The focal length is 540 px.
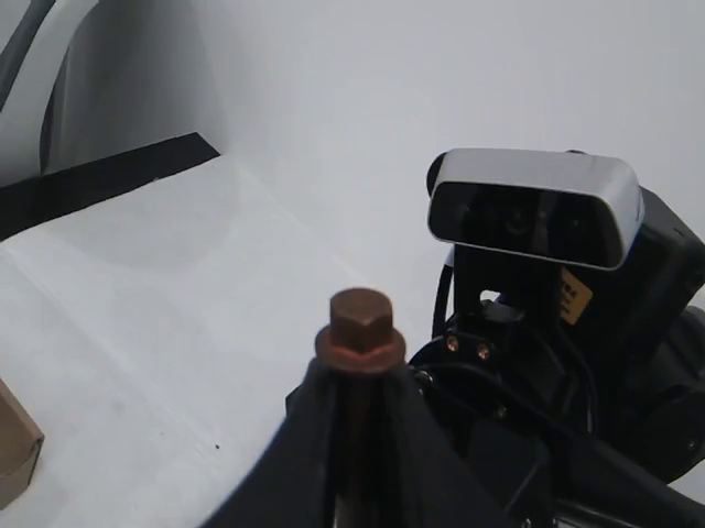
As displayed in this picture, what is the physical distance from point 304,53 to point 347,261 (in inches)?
9.44

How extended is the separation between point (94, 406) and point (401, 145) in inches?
14.61

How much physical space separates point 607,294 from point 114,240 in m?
0.483

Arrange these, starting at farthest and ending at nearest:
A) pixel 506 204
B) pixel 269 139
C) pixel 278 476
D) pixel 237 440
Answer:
pixel 269 139 > pixel 237 440 > pixel 506 204 > pixel 278 476

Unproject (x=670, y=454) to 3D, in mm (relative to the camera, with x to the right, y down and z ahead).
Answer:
(113, 76, 195)

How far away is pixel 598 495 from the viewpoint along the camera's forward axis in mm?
159

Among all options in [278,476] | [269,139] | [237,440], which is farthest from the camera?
[269,139]

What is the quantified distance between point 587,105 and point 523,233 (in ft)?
1.187

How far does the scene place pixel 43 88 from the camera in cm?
51.7

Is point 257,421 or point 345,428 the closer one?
point 345,428

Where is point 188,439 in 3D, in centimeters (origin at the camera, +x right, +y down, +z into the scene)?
(-12.7, 15.3, 42.2)

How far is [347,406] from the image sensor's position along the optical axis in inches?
3.88

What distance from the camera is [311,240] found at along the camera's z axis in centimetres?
68.6

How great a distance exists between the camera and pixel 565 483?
0.161 m

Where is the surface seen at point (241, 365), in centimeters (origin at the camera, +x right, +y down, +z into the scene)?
(-10.2, 11.5, 49.8)

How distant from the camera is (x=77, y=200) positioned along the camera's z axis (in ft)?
1.868

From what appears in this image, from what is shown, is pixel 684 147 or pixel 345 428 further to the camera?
pixel 684 147

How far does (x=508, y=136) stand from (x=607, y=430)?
36.1cm

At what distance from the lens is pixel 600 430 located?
0.651ft

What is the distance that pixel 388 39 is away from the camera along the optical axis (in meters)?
0.541

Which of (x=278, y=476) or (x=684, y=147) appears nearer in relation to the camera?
(x=278, y=476)

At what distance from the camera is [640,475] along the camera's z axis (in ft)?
0.523
